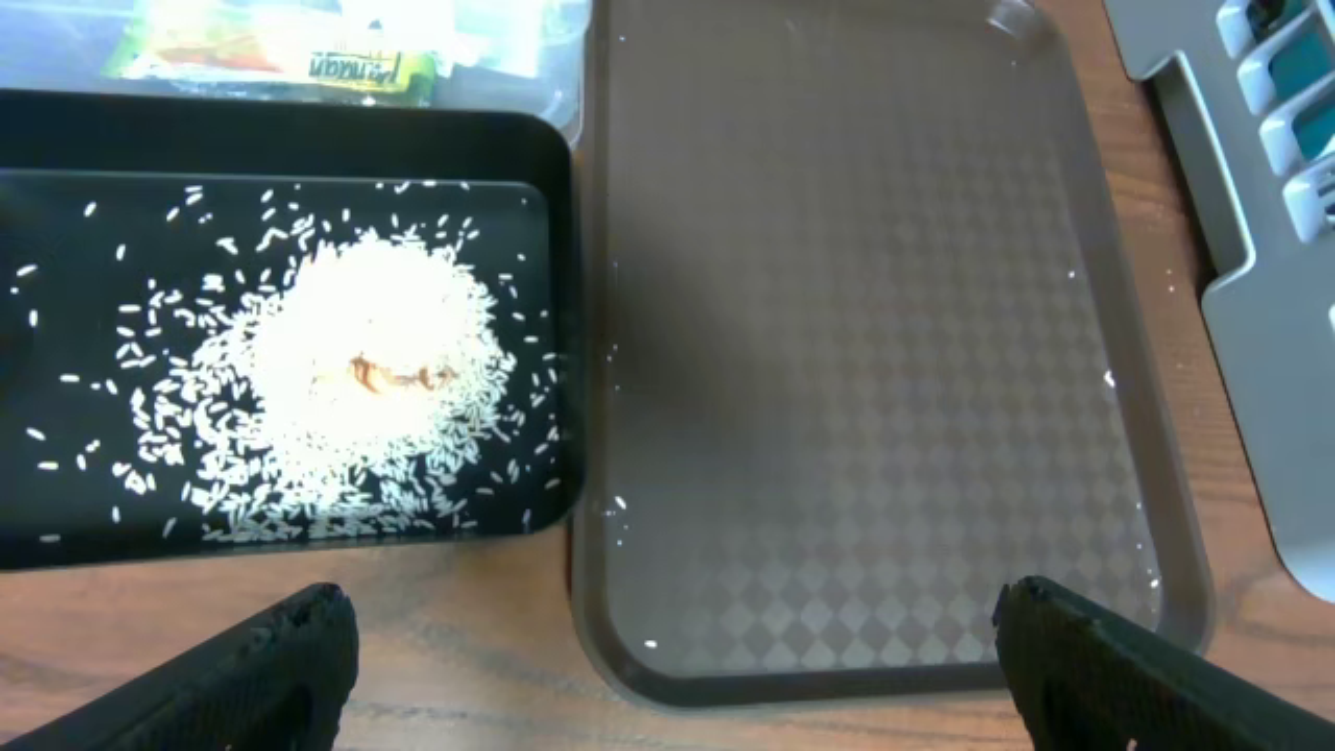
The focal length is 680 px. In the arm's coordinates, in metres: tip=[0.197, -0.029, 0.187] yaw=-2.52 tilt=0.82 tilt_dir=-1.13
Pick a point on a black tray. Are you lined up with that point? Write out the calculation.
Black tray: pixel (409, 165)
Going straight down, the gripper lands at: (577, 620)
Gap right in the picture ≈ -0.090 m
Gap up in the picture ≈ 0.200 m
Picture right, in the arm's axes = (cos(yaw), sin(yaw)) = (cos(-2.52), sin(-2.52)) = (-0.813, -0.582)
Picture up, in the arm's axes = (-sin(yaw), cos(yaw)) = (0.582, -0.813)
Move = gap right · picture right + gap up · picture up = -0.090 · (-0.813, -0.582) + 0.200 · (0.582, -0.813) = (0.190, -0.110) m
New position = tip + move = (0.197, -0.029) + (0.190, -0.110) = (0.387, -0.139) m
Length of the move = √(0.190² + (-0.110)²) = 0.220 m
Lined up (within 0.02 m)? 0.220 ≥ 0.02, so no
